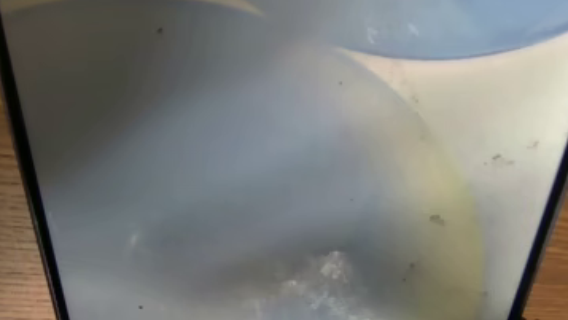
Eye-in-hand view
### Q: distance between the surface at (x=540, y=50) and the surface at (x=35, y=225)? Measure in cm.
7.3 cm

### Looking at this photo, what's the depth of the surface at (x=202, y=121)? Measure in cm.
6.8 cm

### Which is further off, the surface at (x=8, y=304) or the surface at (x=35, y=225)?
the surface at (x=8, y=304)

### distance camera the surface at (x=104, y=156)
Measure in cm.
6.9 cm

